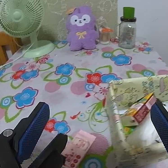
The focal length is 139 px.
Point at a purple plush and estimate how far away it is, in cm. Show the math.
Location: (82, 29)
Opposite edges: (68, 29), (95, 27)
Apparent span = sqrt((95 - 68)**2 + (29 - 27)**2) = 27 px
Physical span ~ 12.7 cm
Distance from the camera = focal length * physical span / apparent span = 139 * 12.7 / 27 = 65.4 cm
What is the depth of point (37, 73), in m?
0.476
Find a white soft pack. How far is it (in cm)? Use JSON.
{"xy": [146, 128], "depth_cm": 19.4}
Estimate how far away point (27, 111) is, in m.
0.326
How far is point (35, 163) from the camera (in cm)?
6.8
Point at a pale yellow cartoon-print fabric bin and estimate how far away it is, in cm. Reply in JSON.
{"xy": [150, 84], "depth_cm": 28.4}
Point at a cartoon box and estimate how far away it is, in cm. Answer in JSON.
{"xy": [142, 110], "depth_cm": 23.1}
